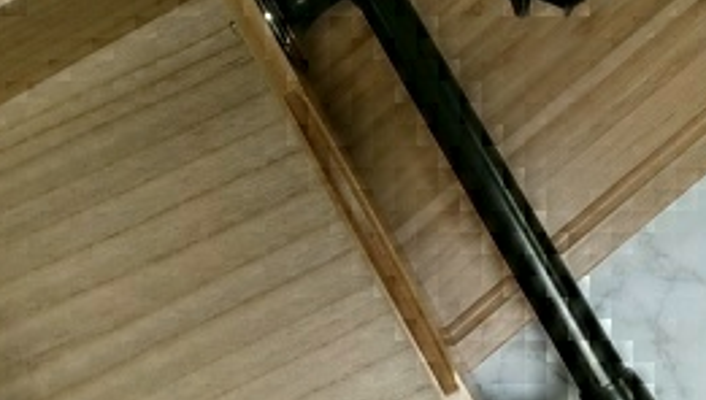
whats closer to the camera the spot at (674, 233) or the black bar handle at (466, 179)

The black bar handle at (466, 179).

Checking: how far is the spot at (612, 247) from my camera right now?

16.4 inches.

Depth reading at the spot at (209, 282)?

16.9 inches.

